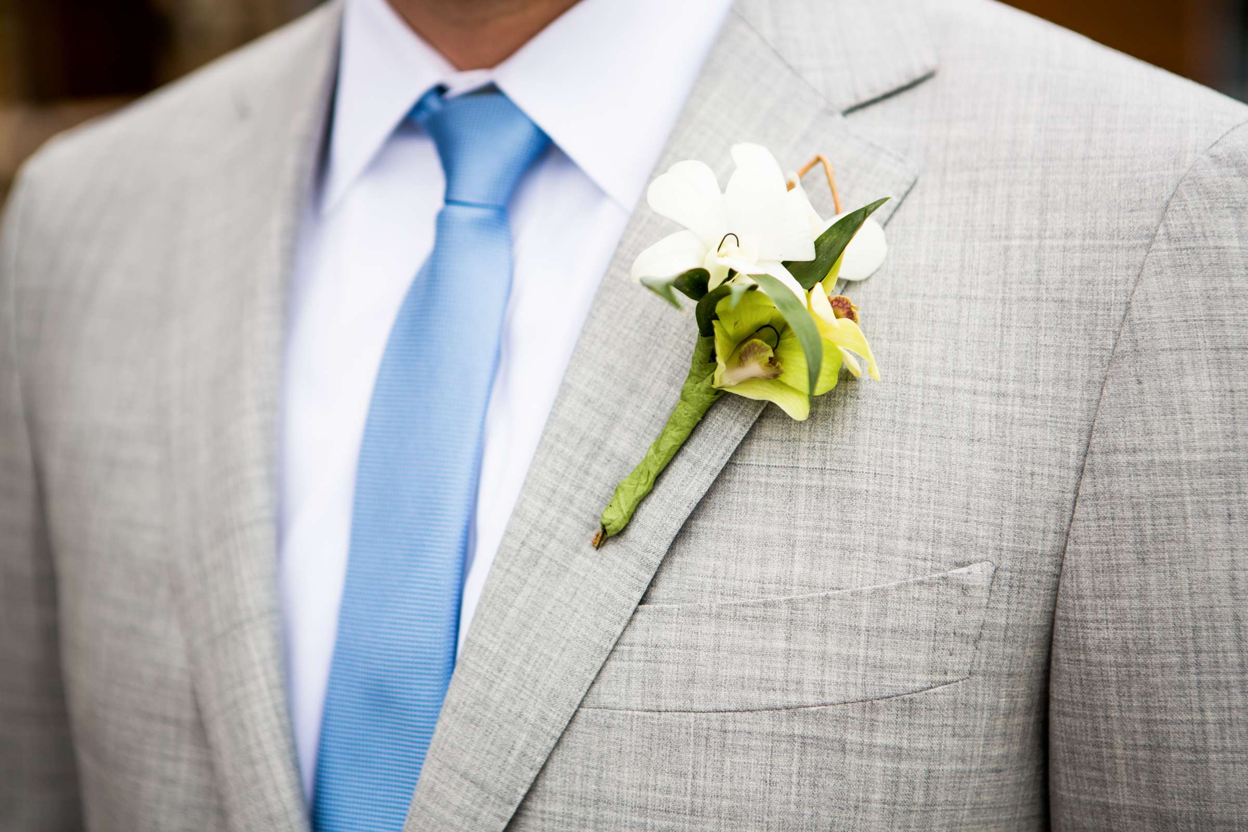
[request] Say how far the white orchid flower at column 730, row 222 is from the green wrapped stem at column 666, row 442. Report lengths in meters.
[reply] about 0.066 meters
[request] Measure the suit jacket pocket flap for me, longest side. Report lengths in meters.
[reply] about 0.111 meters
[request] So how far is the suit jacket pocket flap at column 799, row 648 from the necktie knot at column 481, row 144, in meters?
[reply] about 0.195 meters
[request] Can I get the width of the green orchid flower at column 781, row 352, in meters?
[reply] about 0.042 meters
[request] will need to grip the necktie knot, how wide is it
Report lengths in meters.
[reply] about 0.042 meters
